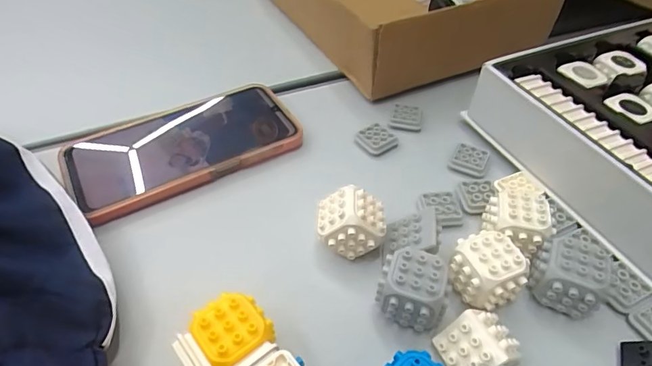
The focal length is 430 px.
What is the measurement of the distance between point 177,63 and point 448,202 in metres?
0.844

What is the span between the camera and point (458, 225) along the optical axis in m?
0.286

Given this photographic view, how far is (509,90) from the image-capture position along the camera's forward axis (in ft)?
1.054

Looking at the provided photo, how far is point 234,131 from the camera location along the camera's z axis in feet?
1.119

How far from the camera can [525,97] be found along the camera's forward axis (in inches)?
12.05

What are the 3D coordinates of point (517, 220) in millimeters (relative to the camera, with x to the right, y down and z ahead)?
(111, 22, 252)

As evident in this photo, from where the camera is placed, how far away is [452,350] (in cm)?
22.2

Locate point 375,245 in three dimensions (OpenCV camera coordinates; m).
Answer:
(0.029, 0.037, 0.255)

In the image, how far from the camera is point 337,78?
1.324 feet

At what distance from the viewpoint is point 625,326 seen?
0.793 feet

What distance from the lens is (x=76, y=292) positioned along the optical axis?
0.219 metres

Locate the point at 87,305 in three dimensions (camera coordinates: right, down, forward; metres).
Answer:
(-0.120, 0.062, 0.218)

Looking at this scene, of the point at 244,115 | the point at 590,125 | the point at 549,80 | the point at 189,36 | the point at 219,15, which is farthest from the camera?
the point at 189,36

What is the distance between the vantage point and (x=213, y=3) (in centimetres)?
71.8

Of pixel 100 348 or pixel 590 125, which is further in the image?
pixel 590 125

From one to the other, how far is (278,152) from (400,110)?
0.109 meters

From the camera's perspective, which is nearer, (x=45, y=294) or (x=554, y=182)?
(x=45, y=294)

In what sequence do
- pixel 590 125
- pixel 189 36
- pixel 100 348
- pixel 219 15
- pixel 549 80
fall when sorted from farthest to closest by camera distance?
pixel 189 36, pixel 219 15, pixel 549 80, pixel 590 125, pixel 100 348

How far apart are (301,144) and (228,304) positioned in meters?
0.157

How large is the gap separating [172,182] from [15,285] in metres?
0.113

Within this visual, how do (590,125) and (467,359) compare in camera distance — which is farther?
(590,125)

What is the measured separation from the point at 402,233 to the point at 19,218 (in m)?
0.214

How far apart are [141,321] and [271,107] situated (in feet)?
0.624
